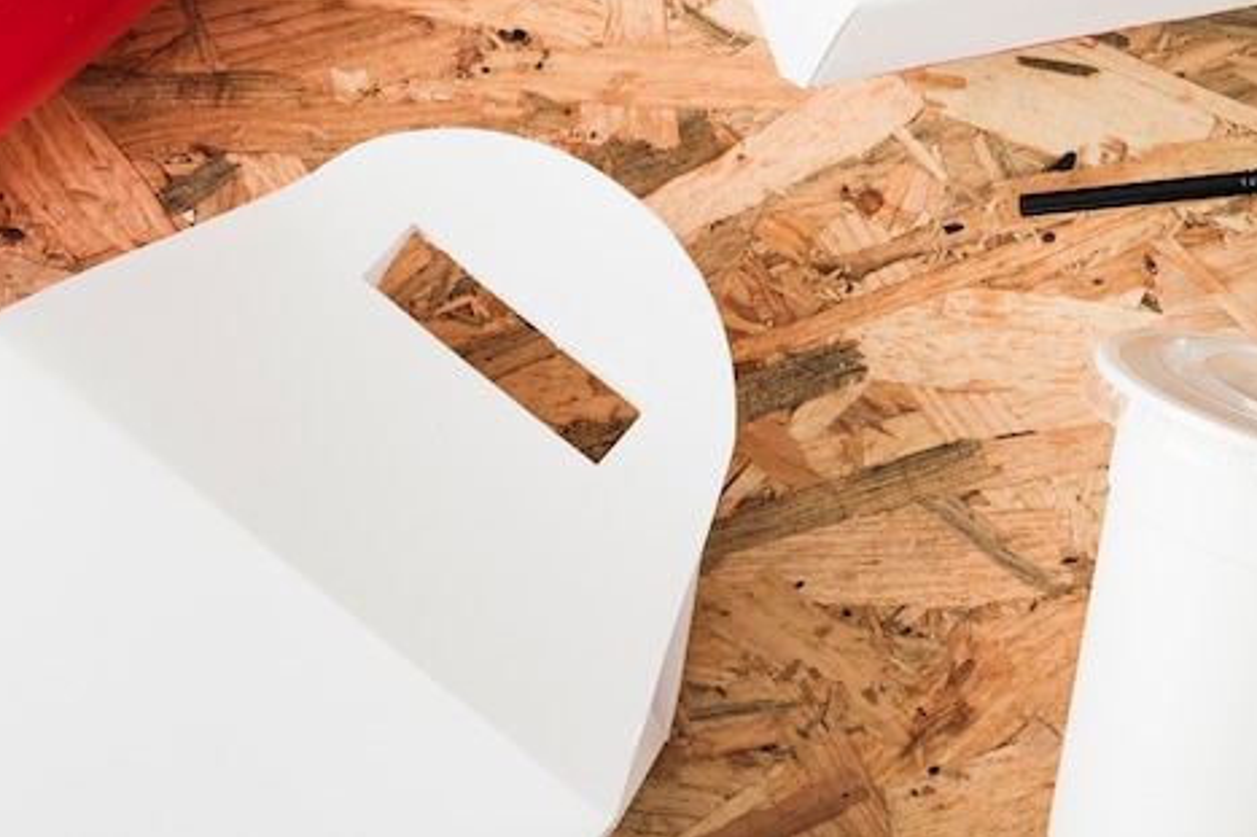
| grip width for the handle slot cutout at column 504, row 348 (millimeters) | 15 |
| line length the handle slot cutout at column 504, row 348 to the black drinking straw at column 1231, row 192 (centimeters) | 16.7 |
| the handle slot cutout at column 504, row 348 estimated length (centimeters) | 6.8 |
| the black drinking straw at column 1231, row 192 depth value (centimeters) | 50.5 |
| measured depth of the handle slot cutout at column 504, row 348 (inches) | 21.1 |
